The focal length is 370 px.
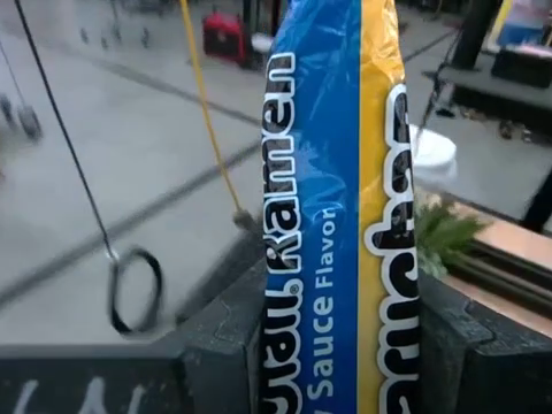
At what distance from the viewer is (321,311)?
71 millimetres

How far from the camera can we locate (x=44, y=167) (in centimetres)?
208.4

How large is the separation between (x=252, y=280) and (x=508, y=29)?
0.918 m

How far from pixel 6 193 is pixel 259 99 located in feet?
6.181

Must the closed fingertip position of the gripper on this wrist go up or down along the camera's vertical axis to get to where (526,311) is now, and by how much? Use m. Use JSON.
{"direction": "down", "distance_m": 0.100}

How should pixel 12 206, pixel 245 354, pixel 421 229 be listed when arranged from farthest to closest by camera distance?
pixel 12 206 → pixel 421 229 → pixel 245 354

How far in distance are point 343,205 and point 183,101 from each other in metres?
3.068

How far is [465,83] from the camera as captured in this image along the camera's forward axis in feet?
2.300

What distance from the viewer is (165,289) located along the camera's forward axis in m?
1.495

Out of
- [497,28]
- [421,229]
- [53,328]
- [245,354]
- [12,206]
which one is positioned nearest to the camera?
[245,354]

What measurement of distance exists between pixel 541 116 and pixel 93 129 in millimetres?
2500

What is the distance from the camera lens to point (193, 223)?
1.815m

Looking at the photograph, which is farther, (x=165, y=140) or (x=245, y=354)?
(x=165, y=140)

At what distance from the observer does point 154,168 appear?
2.171m

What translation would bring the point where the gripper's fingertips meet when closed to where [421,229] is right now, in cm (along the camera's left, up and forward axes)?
(-14.2, -0.4, 28.7)

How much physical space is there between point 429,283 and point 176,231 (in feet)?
5.754

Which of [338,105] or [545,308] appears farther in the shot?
[545,308]

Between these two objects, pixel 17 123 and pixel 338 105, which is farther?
pixel 17 123

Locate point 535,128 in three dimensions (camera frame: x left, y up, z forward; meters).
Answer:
(-0.480, 0.146, 0.659)

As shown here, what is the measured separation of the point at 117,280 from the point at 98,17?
4034mm

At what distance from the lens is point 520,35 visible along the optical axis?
0.751m

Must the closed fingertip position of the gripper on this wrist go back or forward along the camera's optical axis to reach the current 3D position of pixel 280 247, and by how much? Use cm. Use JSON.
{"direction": "back", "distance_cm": 3.5}

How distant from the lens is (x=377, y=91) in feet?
0.244

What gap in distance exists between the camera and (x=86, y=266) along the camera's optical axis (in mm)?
1561

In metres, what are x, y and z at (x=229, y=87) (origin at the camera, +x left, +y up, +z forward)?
(0.395, 1.020, 3.234)

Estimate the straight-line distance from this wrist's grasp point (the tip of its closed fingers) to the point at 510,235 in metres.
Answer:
0.505

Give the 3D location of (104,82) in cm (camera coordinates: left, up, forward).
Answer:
(139.8, 101.7, 311.6)
